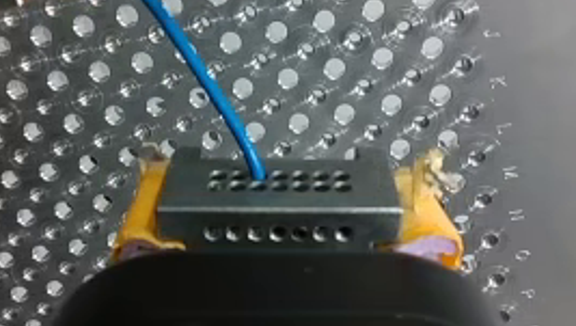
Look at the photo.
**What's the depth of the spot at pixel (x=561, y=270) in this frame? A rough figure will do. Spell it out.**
Twenty-nine centimetres.

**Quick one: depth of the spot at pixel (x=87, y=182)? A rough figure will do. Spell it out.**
Thirty centimetres.

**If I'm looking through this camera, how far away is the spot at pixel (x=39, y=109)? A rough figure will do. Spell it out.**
Twenty-nine centimetres.

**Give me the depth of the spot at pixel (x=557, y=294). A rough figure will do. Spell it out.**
Thirty centimetres.

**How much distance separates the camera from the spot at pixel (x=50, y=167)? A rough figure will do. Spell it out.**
Thirty centimetres.

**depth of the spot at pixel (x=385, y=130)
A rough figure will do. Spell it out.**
Twenty-eight centimetres.

